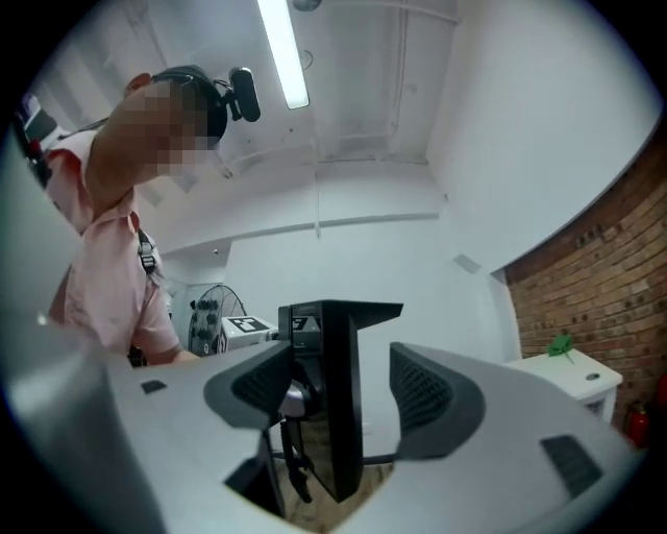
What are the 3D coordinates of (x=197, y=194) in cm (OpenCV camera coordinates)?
(-230.8, -113.3, 197.6)

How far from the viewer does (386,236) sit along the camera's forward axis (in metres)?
1.386

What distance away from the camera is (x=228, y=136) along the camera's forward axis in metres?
1.507

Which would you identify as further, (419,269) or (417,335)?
(419,269)

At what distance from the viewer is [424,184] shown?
1542 millimetres

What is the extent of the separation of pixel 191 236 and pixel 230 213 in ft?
2.231

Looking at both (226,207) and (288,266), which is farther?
(226,207)

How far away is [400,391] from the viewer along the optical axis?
82 millimetres

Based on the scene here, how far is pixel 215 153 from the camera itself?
161.0 cm

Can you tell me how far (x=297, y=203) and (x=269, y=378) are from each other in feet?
5.576

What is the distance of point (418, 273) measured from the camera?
48.12 inches

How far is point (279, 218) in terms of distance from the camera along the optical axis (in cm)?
153.1

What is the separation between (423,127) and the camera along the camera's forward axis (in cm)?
135.0

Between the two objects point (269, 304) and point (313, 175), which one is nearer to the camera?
point (269, 304)

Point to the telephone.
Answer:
[334,396]

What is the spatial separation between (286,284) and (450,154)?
2.044 m

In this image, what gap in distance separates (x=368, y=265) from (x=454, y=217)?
960 millimetres

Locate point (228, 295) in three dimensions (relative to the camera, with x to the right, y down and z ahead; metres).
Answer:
(-1.031, 0.314, 1.312)
